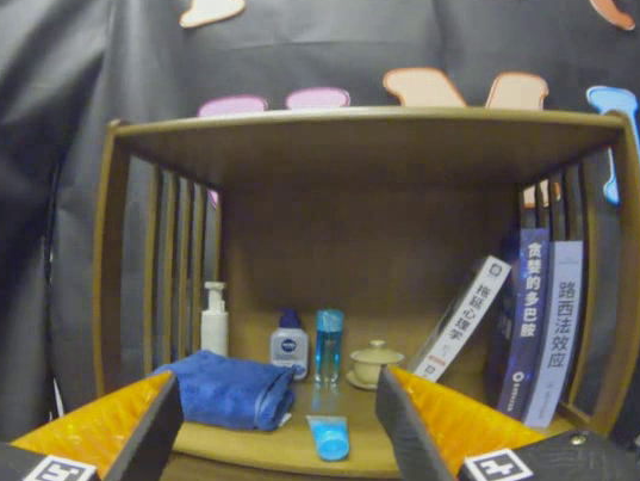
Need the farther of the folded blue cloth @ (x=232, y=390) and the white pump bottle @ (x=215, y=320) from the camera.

the white pump bottle

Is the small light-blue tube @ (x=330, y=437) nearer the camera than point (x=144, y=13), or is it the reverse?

the small light-blue tube @ (x=330, y=437)

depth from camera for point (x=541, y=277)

15.1 inches

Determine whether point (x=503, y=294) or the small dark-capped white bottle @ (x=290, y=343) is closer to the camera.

point (x=503, y=294)

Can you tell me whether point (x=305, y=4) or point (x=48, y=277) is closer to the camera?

point (x=48, y=277)

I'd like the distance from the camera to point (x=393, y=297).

25.1 inches

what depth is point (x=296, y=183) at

24.5 inches

